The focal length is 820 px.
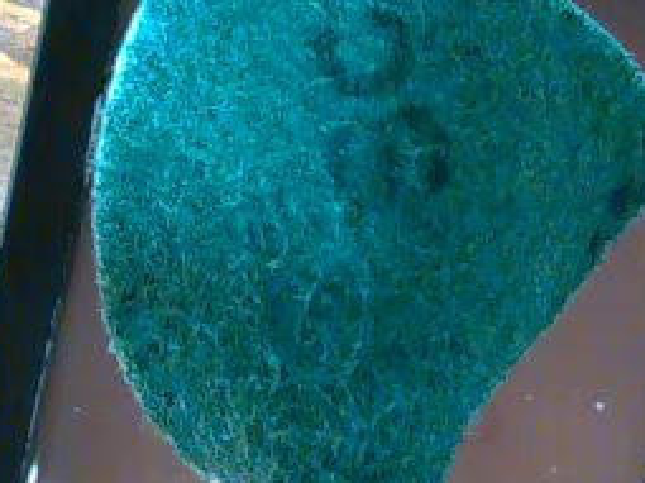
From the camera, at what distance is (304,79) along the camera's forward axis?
77 millimetres

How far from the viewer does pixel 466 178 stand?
0.07 m

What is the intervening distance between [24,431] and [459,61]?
0.20 meters

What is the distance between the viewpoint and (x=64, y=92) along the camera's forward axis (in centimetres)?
21.1

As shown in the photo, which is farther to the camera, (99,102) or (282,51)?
(99,102)

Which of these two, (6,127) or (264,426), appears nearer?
(264,426)

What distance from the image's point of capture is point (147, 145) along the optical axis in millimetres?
78

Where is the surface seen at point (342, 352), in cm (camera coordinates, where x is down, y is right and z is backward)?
(1.0, 0.2, -7.2)

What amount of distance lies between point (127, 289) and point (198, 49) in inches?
0.95

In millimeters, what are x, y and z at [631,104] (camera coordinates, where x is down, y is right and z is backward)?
(-13, 30, -80)

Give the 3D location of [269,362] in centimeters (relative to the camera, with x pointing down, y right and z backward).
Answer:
(1.1, -0.5, -7.3)

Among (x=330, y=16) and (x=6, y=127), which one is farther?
(x=6, y=127)

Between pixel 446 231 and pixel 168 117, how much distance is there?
0.03m

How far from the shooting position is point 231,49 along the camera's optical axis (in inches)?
3.11

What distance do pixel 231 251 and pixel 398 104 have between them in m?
0.02

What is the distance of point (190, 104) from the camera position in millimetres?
78

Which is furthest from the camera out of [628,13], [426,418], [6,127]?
[6,127]

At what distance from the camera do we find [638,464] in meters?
0.22

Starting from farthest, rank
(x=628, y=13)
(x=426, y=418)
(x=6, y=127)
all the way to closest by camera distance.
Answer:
(x=6, y=127) > (x=628, y=13) > (x=426, y=418)

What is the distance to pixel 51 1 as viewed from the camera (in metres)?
0.20

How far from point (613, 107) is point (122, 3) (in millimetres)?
177

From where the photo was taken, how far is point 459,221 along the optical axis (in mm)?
75
